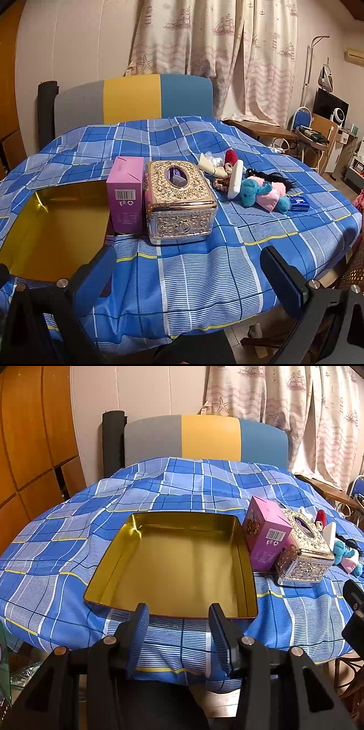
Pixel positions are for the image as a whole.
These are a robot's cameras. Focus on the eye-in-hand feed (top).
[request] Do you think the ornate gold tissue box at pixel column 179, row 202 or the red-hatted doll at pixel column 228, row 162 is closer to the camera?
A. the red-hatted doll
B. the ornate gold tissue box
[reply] B
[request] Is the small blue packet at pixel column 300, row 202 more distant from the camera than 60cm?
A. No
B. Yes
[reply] A
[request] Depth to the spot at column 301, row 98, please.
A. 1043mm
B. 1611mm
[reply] B
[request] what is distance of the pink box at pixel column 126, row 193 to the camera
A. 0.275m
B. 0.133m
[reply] A
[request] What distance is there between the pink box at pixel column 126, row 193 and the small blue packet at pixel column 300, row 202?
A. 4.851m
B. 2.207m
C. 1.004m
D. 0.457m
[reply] D
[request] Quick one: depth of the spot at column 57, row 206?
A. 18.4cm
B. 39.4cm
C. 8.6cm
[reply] B
